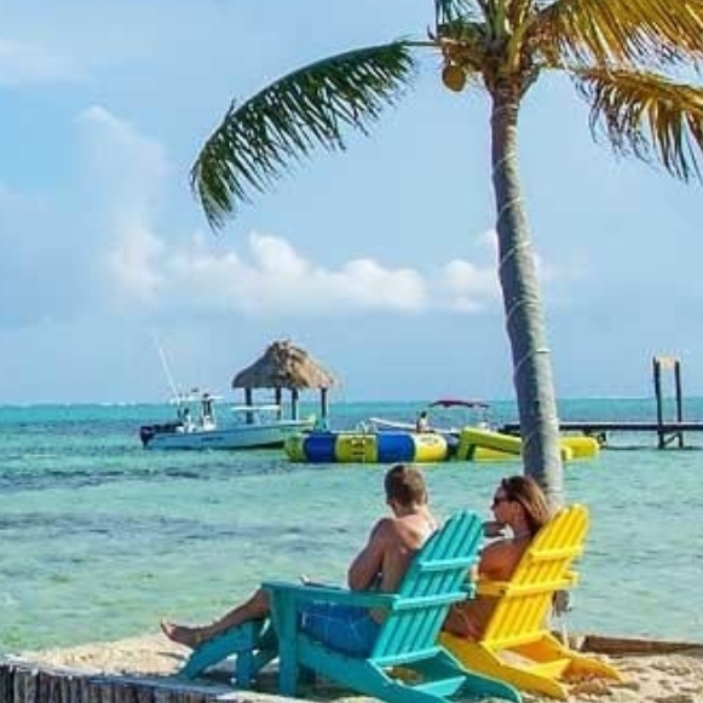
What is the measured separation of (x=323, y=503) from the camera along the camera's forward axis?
34.0 metres

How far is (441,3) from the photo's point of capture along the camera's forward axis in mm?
9664

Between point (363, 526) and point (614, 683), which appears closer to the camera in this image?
point (614, 683)

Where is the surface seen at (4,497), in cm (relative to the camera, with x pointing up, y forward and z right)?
(-355, 3821, -840)

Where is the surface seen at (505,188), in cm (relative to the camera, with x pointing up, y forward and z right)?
(101, 965, 95)

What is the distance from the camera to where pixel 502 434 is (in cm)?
5147

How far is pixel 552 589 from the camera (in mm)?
7870

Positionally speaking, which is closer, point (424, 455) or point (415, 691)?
point (415, 691)

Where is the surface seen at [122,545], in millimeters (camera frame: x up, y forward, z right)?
(-3062, 24824, -3609)

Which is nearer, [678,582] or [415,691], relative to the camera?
[415,691]

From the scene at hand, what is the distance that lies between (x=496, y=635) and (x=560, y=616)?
172cm

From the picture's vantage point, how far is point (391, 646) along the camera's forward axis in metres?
7.09

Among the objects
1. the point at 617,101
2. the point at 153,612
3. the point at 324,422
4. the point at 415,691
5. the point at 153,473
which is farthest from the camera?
the point at 324,422

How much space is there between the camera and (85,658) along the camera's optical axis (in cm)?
827

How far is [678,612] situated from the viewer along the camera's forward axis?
52.7 feet

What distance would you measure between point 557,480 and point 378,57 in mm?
2979

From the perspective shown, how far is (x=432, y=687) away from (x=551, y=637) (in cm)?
99

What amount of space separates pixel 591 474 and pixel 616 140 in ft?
109

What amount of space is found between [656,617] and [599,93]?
722 centimetres

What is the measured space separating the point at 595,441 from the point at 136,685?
46.1m

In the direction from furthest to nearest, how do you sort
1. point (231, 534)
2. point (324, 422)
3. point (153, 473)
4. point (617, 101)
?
point (324, 422) → point (153, 473) → point (231, 534) → point (617, 101)

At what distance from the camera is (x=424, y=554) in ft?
22.7

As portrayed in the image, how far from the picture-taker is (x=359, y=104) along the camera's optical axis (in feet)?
33.8
